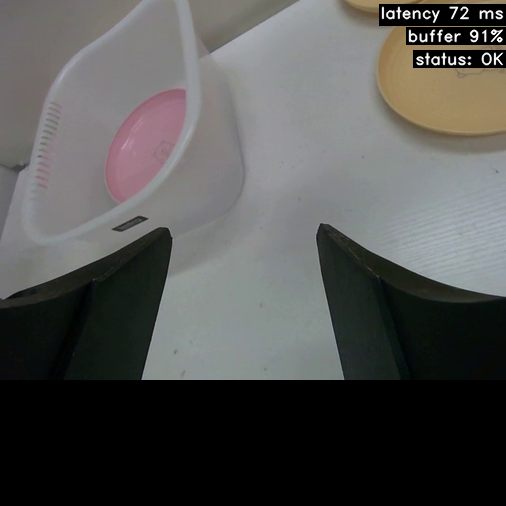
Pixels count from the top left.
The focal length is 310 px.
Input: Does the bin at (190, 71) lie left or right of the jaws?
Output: left
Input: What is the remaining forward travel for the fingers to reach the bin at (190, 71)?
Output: 227 mm
